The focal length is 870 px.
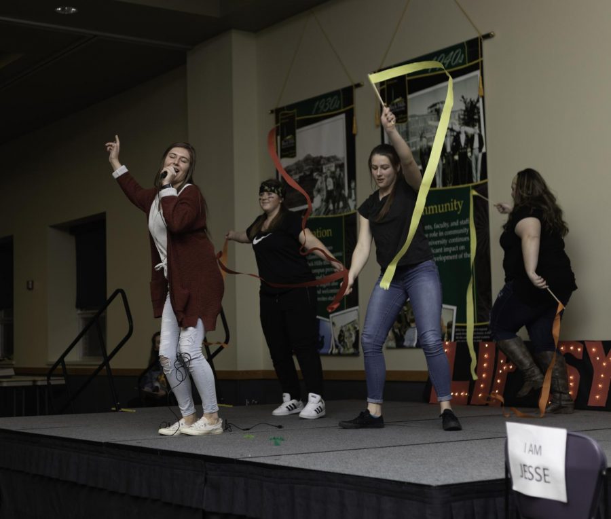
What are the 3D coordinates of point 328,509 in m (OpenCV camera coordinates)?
(0.08, 0.82, 2.85)

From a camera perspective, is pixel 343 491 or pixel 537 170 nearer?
pixel 343 491

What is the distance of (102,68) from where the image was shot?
9211mm

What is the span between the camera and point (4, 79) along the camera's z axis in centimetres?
958

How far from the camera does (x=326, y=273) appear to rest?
24.2 feet

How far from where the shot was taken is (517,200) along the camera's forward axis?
200 inches

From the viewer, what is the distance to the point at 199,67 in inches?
331

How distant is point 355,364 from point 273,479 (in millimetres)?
4001

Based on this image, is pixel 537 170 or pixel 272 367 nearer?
pixel 537 170

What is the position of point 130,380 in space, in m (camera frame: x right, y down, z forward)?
(-1.94, 1.34, 9.66)

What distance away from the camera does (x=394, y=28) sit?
677 centimetres

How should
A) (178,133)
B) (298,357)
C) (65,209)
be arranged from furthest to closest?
1. (65,209)
2. (178,133)
3. (298,357)

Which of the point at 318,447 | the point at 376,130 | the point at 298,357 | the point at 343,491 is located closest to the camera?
the point at 343,491

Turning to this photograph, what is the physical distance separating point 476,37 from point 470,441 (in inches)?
134

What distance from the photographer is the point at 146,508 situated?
3656 millimetres

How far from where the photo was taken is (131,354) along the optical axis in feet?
32.2

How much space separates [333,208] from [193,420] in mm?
3394

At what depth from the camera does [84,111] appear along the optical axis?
10.9 metres

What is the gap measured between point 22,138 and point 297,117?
619 cm

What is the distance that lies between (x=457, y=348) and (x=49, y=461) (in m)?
3.03

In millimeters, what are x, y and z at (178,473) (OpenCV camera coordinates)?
(-509, 862, 3496)

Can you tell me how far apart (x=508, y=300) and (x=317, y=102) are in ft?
9.93

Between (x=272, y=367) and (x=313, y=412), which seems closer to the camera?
(x=313, y=412)
